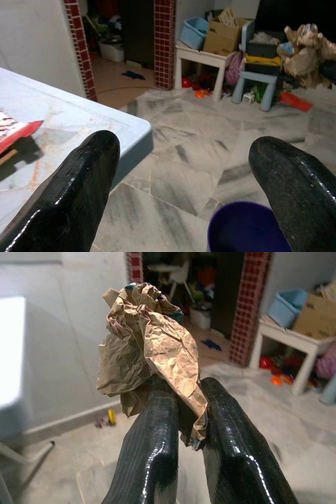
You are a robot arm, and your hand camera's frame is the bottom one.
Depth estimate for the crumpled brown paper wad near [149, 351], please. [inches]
~3.5 in
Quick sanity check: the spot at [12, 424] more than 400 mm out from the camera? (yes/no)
no
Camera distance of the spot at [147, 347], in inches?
~3.6 in
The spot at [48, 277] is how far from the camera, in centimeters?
~88.1 cm
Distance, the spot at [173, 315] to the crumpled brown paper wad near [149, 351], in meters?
~0.048 m
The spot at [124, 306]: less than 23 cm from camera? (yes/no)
yes
